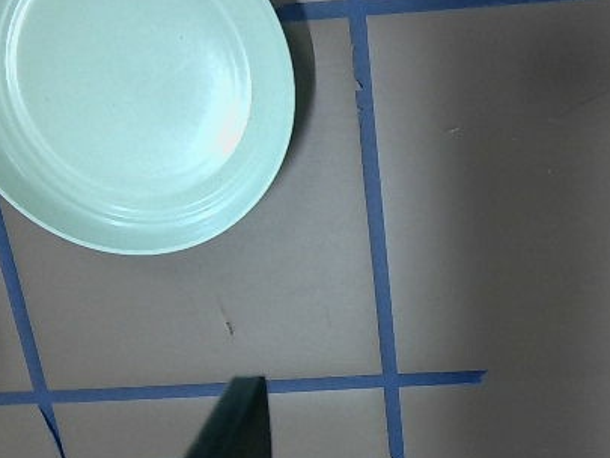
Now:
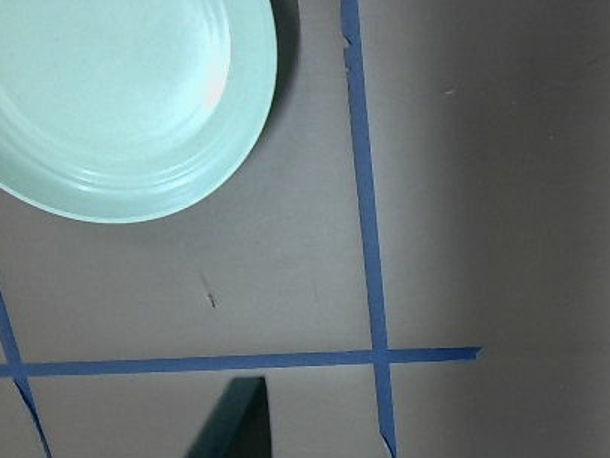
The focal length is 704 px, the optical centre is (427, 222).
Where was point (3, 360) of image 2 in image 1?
[30, 388]
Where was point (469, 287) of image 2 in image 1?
[474, 312]
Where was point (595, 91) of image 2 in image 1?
[589, 127]
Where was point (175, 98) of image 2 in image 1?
[199, 138]
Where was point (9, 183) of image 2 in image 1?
[43, 218]
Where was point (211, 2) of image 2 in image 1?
[234, 50]
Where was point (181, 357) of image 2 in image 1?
[200, 383]
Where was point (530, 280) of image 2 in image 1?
[532, 306]
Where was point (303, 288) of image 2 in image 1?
[317, 315]
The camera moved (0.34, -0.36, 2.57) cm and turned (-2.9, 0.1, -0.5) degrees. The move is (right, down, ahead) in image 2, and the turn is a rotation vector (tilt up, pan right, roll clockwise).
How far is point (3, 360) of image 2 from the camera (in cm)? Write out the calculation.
Match in image 1: (30, 388)
Lens distortion: small
Without the rotation = (30, 388) rotated by (2.9, -0.1, 0.5) degrees = (31, 348)
Disparity in x = 31 - 3 = 28 px
Pixels from centre = 31 - 427 = -396 px
Depth = (focal length · move right - pixels from centre · move ahead) / disparity = (704 · 0.34 - (-396) · 2.57) / 28 = (239.36 - (-1017.72)) / 28 = 1257.08 / 28 = 44.9 cm
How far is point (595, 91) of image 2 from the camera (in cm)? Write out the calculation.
Match in image 1: (589, 127)
Lens distortion: small
Without the rotation = (589, 127) rotated by (2.9, -0.1, 0.5) degrees = (590, 92)
Disparity in x = 590 - 595 = -5 px, too small to triangulate
Estimated depth ≈ 37.9 cm
